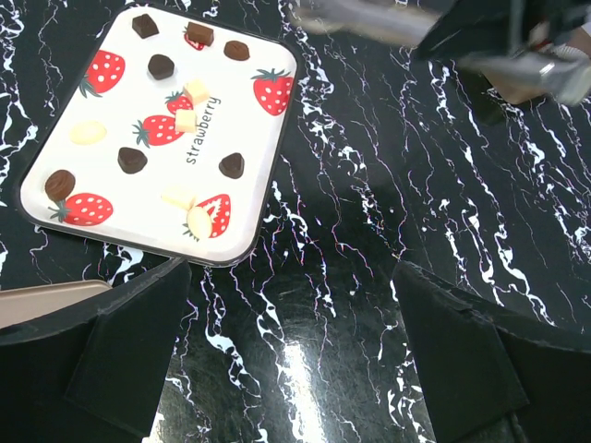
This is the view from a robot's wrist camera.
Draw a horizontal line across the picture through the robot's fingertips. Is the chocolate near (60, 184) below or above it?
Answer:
above
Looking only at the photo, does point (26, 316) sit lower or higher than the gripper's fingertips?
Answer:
lower
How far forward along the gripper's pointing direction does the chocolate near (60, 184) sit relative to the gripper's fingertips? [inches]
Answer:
8.0 inches
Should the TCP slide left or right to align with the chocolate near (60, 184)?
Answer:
left
